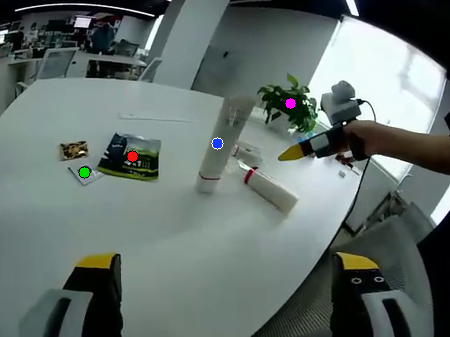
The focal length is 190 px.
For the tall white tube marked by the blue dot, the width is 4 centimetres.
